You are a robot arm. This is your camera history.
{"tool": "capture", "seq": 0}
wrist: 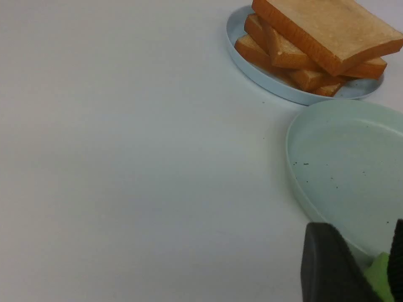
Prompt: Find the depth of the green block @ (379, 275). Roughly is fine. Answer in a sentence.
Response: From the viewpoint of this photo, the green block @ (379, 275) is 22 cm away.

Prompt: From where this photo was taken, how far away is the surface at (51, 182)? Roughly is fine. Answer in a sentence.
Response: From the lens, the surface at (51, 182) is about 25 cm away.

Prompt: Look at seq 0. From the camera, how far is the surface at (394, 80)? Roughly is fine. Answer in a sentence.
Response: The surface at (394, 80) has a depth from the camera of 46 cm.

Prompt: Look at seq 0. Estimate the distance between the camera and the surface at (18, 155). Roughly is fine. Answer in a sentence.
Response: The camera sees the surface at (18, 155) at a depth of 27 cm.

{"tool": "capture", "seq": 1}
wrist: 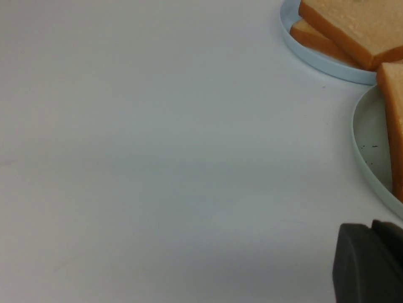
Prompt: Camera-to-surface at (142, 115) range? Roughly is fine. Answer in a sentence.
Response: Along the camera's viewing axis, the surface at (142, 115) is 32 cm out.

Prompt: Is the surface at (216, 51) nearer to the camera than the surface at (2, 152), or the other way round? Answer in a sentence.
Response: Of the surface at (2, 152) and the surface at (216, 51), the one in front from the camera's view is the surface at (2, 152).

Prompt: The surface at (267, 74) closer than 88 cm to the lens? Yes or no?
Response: yes

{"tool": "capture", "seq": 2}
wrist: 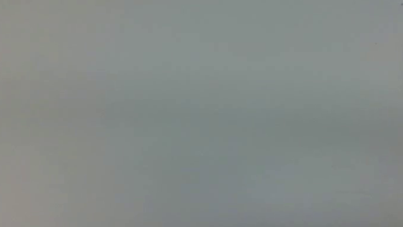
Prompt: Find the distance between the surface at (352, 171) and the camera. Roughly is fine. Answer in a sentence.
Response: The z-distance from the camera to the surface at (352, 171) is 26 cm.

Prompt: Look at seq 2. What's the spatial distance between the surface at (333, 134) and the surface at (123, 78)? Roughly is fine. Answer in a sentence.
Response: Going straight from the surface at (333, 134) to the surface at (123, 78) covers 12 cm.

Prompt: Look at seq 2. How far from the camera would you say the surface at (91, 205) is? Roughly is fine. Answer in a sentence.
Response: The image puts the surface at (91, 205) at a depth of 25 cm.

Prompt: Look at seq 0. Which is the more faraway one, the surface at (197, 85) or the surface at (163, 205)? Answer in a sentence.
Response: Between the surface at (197, 85) and the surface at (163, 205), the one lying at greater depth is the surface at (197, 85).

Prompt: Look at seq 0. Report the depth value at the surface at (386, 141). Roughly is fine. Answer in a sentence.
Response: The surface at (386, 141) lies at roughly 36 cm from the camera.

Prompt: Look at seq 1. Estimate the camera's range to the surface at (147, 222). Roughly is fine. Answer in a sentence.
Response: Measured from the camera, the surface at (147, 222) is 25 cm away.

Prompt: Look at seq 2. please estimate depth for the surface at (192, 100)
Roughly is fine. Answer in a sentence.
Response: Measured from the camera, the surface at (192, 100) is 29 cm away.

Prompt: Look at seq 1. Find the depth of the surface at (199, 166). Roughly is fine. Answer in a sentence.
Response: The range from the camera to the surface at (199, 166) is 28 cm.

